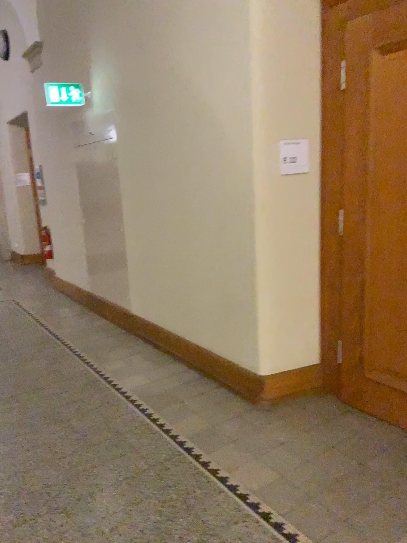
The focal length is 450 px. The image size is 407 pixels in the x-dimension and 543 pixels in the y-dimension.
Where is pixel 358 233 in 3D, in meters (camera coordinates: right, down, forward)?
(0.96, -0.20, 2.77)

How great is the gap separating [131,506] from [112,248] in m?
3.08

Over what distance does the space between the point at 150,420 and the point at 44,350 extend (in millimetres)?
1733

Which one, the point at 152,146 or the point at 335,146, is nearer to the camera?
the point at 335,146

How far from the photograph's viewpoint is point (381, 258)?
8.64 ft

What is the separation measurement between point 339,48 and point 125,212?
8.19 feet

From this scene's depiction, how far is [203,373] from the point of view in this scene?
140 inches

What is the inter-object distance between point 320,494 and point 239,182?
183 cm

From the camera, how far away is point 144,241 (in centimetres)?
420

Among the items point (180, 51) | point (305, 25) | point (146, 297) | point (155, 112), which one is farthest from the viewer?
point (146, 297)

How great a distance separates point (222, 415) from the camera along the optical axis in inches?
115

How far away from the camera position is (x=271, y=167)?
2.75 m

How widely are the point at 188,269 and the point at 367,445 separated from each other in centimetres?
179

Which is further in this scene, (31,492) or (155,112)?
(155,112)

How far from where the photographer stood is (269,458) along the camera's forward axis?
2455 millimetres

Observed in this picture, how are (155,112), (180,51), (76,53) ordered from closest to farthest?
(180,51)
(155,112)
(76,53)

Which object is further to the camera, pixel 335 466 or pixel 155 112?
pixel 155 112

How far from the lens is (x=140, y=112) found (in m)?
3.87

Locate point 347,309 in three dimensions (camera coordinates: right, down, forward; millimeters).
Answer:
(944, 287, 2928)

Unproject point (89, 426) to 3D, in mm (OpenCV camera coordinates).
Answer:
(-722, 1022, 2861)

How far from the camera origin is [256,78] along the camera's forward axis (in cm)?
265

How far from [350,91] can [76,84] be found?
3.25 metres

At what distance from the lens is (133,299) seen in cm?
459
